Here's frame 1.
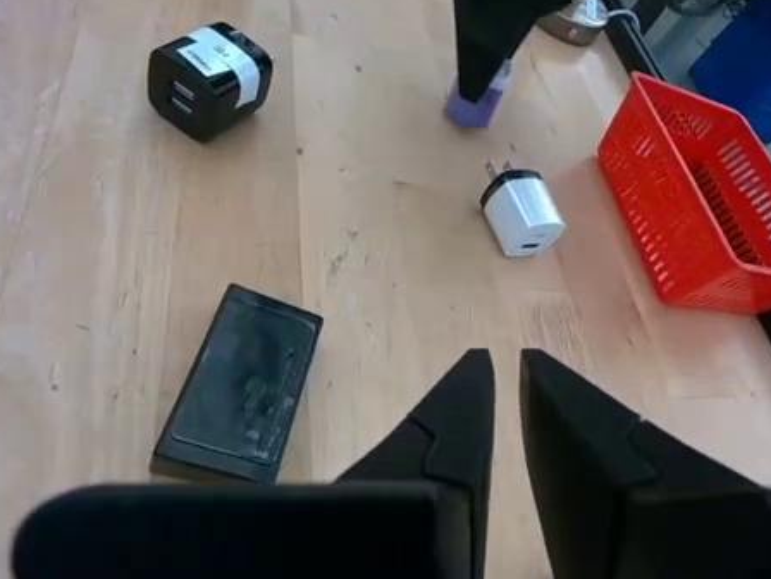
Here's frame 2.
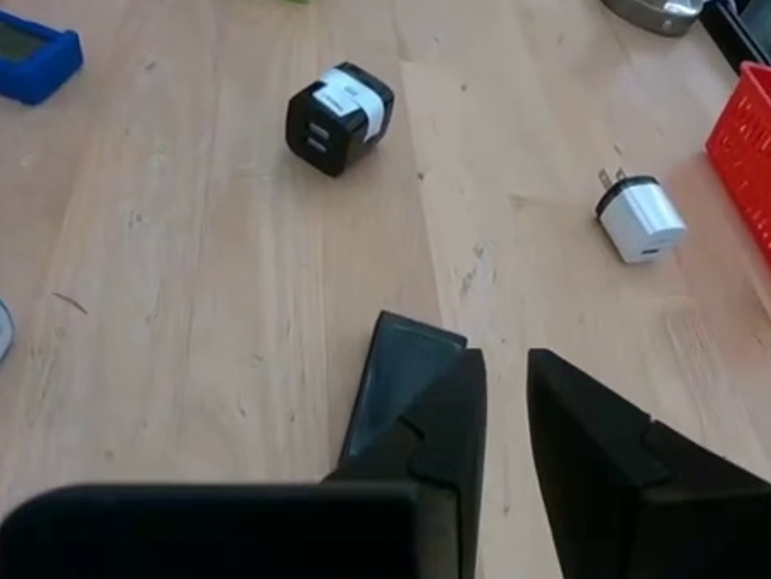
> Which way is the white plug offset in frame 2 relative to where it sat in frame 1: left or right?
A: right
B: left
A
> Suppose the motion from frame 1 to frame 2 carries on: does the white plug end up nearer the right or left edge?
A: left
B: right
B
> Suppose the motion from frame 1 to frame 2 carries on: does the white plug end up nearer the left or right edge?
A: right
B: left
A
